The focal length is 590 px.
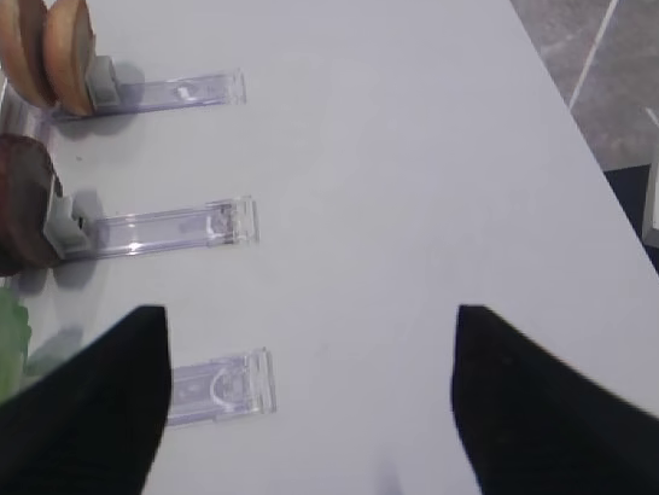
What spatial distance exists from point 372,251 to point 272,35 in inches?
10.23

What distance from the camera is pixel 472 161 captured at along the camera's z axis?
0.470 m

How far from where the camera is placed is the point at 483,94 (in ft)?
1.674

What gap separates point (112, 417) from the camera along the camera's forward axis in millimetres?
91

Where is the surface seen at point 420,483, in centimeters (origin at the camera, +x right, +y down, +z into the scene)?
(5.1, 13.2, 34.1)

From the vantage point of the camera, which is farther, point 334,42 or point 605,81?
point 605,81

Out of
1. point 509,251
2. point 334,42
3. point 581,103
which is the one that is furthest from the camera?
point 581,103

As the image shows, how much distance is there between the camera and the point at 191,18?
573 millimetres

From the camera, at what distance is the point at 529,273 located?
0.414 meters

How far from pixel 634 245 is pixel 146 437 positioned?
403 mm

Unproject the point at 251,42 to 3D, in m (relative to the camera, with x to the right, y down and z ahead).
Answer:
(-0.074, -0.195, 0.553)

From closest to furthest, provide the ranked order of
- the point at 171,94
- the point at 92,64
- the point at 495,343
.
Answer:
the point at 495,343 < the point at 92,64 < the point at 171,94

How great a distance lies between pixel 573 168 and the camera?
1.522 feet

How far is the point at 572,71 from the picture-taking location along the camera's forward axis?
163.8 cm

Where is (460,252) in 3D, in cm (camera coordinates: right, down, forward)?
(9.3, 0.4, 42.4)

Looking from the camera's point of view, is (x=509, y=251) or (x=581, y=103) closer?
(x=509, y=251)

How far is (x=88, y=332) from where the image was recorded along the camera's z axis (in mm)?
392

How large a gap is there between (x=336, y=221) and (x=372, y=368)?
0.383 ft

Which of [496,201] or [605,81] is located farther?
[605,81]

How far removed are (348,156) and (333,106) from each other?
0.058 meters

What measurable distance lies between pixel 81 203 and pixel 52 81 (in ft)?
0.308

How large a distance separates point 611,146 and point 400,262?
127.9 cm

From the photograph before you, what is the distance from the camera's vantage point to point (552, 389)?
8.6cm
